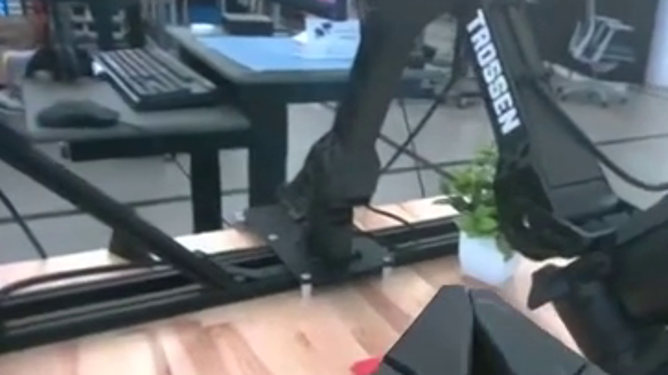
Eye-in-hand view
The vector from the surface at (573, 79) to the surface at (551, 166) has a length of 5.8 m.
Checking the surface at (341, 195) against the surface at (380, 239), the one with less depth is the surface at (341, 195).
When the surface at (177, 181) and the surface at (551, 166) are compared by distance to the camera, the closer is the surface at (551, 166).
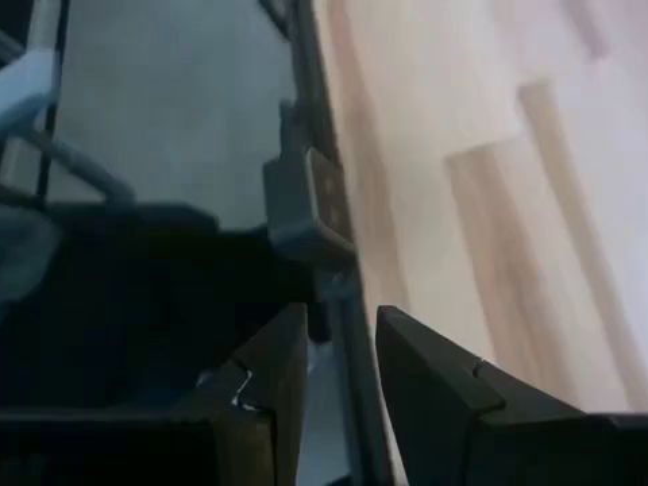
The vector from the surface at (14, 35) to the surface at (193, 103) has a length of 1.4 m.
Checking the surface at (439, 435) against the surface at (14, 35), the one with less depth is the surface at (439, 435).
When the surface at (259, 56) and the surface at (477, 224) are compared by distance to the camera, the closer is the surface at (477, 224).
